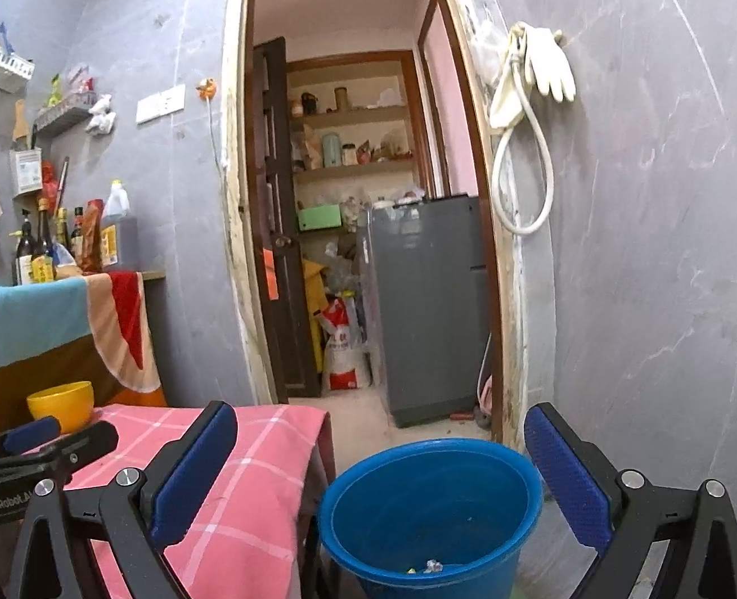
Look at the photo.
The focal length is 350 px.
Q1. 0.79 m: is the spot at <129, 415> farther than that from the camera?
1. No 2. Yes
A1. 1

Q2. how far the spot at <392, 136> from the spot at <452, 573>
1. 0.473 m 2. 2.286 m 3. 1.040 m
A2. 2

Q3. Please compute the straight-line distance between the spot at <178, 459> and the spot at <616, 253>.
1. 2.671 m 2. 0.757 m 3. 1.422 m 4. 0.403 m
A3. 2

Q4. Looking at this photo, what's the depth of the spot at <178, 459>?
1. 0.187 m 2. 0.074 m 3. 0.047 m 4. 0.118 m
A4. 2

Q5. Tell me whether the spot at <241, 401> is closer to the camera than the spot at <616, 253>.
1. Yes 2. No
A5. 2

